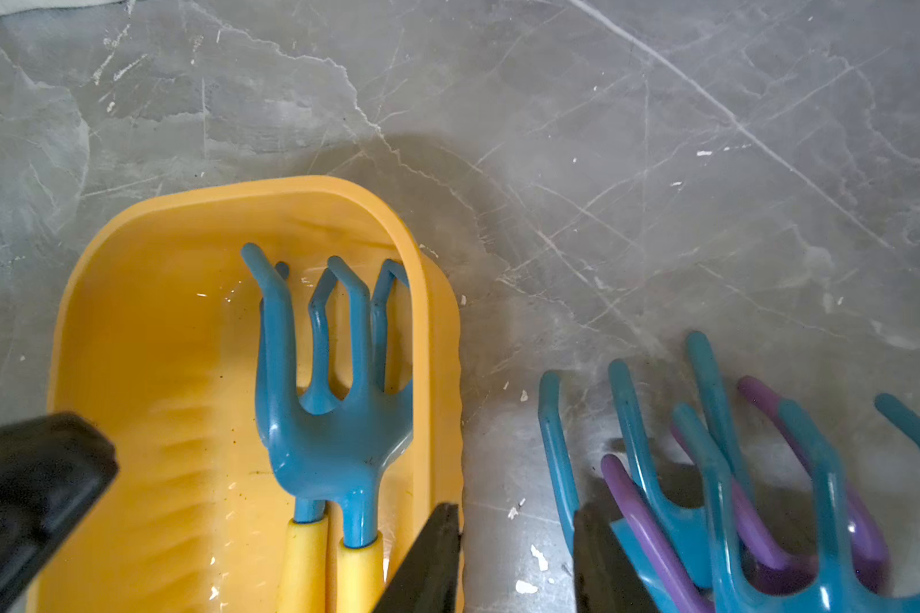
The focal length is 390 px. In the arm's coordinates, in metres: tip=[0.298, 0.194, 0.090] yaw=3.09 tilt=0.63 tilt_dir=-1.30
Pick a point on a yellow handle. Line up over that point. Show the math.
Yellow handle: pixel (299, 607)
Spot straight below the gripper: (544, 457)
Offset right in the image: about -0.105 m
Offset up in the image: about -0.063 m
Image right, in the arm's axes = (cos(yaw), sin(yaw)) = (cos(3.09), sin(3.09)) = (-0.999, 0.052)
Image up, in the arm's axes = (-sin(yaw), cos(yaw)) = (-0.052, -0.999)
Move = offset right * image right + offset up * image up = -0.105 * (-0.999, 0.052) + (-0.063) * (-0.052, -0.999) = (0.108, 0.057) m
Goal = tip + move = (0.298, 0.194) + (0.108, 0.057) = (0.406, 0.251) m
Length of the move = sqrt(0.108^2 + 0.057^2) = 0.122 m
Lined up already (within 0.02 m)? 0.122 >= 0.02, so no
